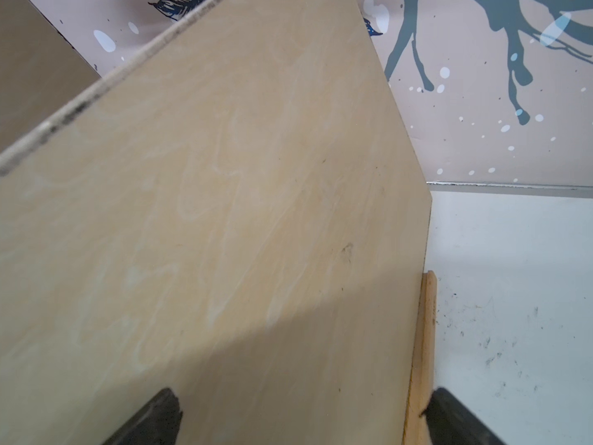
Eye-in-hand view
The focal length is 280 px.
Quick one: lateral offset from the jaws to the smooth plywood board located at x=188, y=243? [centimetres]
Looks like 4.5 cm left.
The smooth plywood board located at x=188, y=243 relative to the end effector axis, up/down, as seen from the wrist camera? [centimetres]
The smooth plywood board located at x=188, y=243 is 4.0 cm up.
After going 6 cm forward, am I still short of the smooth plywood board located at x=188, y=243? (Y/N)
N
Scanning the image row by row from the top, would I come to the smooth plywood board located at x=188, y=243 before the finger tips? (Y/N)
Y.
